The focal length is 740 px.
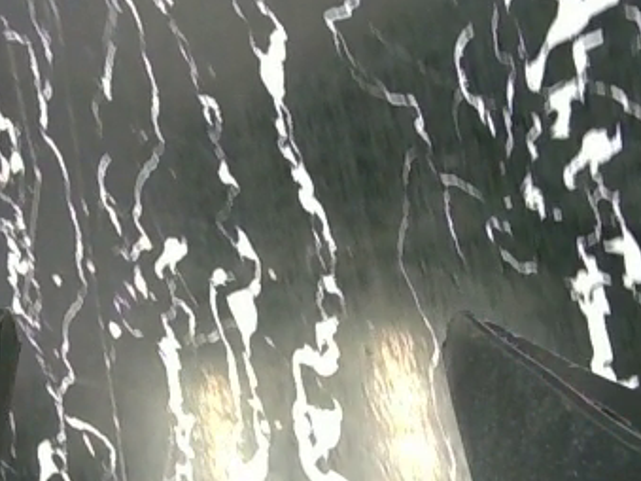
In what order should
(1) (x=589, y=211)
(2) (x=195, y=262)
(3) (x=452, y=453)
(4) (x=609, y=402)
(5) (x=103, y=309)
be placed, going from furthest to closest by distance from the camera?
(5) (x=103, y=309), (2) (x=195, y=262), (3) (x=452, y=453), (1) (x=589, y=211), (4) (x=609, y=402)

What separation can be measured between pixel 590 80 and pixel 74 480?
31.4 centimetres

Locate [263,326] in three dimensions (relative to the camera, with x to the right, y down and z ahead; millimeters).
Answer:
(-26, 38, 329)

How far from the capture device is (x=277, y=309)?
0.325 m

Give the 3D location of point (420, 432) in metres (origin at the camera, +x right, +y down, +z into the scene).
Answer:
(0.038, 0.075, 0.296)

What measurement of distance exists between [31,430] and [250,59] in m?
0.239

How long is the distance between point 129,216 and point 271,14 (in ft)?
0.399

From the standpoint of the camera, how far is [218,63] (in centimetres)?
33.8

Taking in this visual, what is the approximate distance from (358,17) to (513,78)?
0.069m

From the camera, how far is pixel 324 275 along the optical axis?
1.032 feet

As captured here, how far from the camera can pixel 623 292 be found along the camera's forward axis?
26.2 centimetres

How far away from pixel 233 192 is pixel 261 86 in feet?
0.161

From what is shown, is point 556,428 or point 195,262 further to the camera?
point 195,262

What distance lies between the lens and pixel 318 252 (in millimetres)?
315

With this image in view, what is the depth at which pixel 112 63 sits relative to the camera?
14.55 inches

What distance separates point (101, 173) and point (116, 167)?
1.1 centimetres

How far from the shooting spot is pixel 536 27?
0.274m

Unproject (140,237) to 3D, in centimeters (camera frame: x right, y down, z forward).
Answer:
(-9.0, -0.1, 36.1)

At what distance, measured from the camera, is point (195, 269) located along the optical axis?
0.346m

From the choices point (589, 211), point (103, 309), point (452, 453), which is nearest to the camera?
point (589, 211)

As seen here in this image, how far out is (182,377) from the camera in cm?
35.0

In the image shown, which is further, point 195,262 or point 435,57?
point 195,262
